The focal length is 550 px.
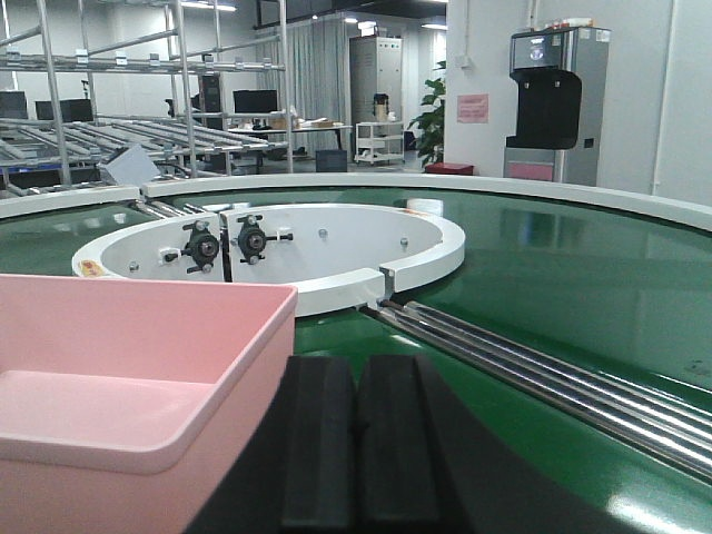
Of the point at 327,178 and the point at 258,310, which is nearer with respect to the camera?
the point at 258,310

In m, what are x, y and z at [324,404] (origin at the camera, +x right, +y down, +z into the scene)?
(-0.005, 0.027, 0.095)

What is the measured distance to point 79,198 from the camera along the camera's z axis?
1.408 metres

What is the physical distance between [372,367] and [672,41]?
11.093 feet

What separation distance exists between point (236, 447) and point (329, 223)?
2.768ft

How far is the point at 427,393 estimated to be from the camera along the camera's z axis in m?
0.100

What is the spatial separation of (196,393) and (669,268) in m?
0.719

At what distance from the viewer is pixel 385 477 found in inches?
3.26

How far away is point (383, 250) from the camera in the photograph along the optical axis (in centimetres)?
113.8

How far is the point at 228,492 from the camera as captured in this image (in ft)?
0.255

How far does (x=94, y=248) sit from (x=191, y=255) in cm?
22.4

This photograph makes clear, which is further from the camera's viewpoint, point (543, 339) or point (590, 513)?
point (543, 339)

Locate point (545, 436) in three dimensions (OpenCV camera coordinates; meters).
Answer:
(0.152, 0.148, 0.439)

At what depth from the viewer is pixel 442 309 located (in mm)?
708

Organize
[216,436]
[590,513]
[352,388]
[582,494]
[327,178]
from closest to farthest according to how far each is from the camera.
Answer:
[590,513] → [352,388] → [216,436] → [582,494] → [327,178]

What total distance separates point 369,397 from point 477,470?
27 millimetres

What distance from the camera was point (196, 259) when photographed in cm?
108.1

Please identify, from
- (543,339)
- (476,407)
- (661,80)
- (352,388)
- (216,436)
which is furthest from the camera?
(661,80)

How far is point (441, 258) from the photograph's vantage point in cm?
78.8

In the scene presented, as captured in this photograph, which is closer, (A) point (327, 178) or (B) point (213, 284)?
(B) point (213, 284)

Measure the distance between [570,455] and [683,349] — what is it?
0.250 metres

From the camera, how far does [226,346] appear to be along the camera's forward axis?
0.510m

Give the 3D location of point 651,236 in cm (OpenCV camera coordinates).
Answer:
(55.3, -2.6, 102.9)
